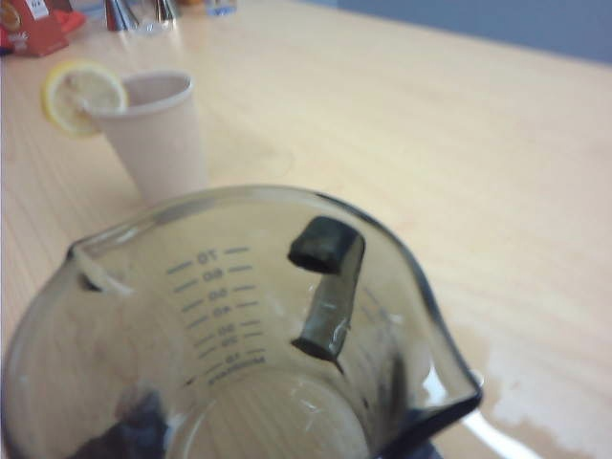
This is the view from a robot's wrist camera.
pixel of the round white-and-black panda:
not in view
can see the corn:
no
